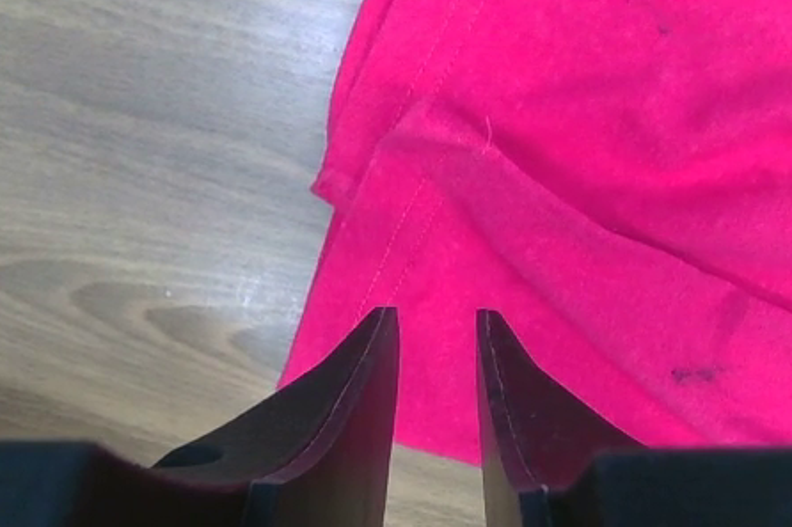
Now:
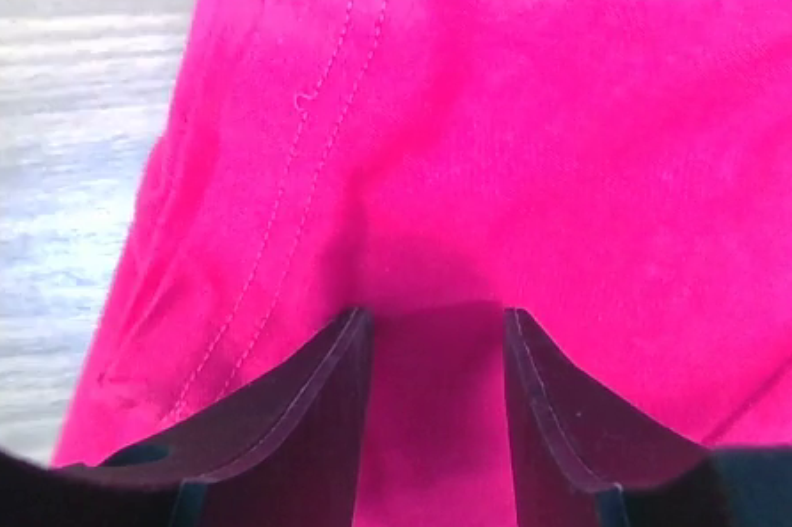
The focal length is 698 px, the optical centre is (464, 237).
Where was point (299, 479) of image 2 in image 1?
on the gripper
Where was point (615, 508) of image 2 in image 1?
on the gripper
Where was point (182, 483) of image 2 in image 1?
on the gripper
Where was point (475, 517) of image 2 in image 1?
out of view
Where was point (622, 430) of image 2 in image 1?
on the gripper
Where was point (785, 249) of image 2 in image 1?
out of view
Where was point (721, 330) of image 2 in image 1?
out of view
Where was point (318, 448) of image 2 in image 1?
on the gripper
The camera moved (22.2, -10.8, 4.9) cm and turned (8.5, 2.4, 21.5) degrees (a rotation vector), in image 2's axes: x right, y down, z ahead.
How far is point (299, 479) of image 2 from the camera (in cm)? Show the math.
In image 1: it moves with the camera, so can't triangulate
Depth ≈ 8.5 cm
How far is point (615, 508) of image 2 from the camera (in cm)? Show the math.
In image 1: it moves with the camera, so can't triangulate
Depth ≈ 4.5 cm
